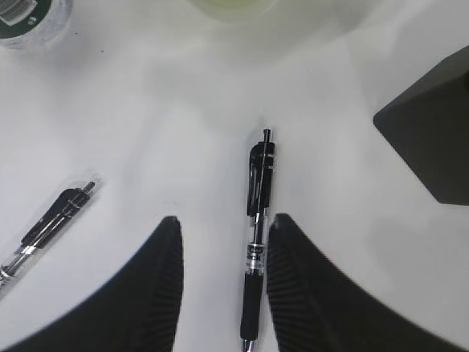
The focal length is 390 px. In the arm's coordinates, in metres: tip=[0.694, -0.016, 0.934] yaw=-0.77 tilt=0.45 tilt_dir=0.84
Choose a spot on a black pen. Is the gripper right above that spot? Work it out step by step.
Black pen: pixel (262, 153)
Where the gripper would land: (223, 186)
Error right in the image ~ 0.026 m
Error up in the image ~ 0.022 m
Image right, in the arm's axes = (cos(yaw), sin(yaw)) = (cos(-0.77), sin(-0.77)) = (0.718, -0.696)
Image up, in the arm's axes = (-sin(yaw), cos(yaw)) = (0.696, 0.718)
Move = error right * image right + error up * image up = 0.026 * (0.718, -0.696) + 0.022 * (0.696, 0.718) = (0.034, -0.002) m
Goal = tip + move = (0.694, -0.016) + (0.034, -0.002) = (0.728, -0.018) m
Distance to move = sqrt(0.034**2 + (-0.002)**2) = 0.034 m
Lined up (within 0.02 m)? 0.034 >= 0.02, so no
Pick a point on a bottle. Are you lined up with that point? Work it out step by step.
Bottle: pixel (18, 6)
Where the gripper would land: (223, 186)
Error right in the image ~ -0.115 m
Error up in the image ~ 0.106 m
Image right, in the arm's axes = (cos(yaw), sin(yaw)) = (cos(-0.77), sin(-0.77)) = (0.718, -0.696)
Image up, in the arm's axes = (-sin(yaw), cos(yaw)) = (0.696, 0.718)
Move = error right * image right + error up * image up = -0.115 * (0.718, -0.696) + 0.106 * (0.696, 0.718) = (-0.009, 0.156) m
Goal = tip + move = (0.694, -0.016) + (-0.009, 0.156) = (0.685, 0.140) m
Distance to move = sqrt((-0.009)**2 + 0.156**2) = 0.156 m
Lined up (within 0.02 m)? 0.156 >= 0.02, so no
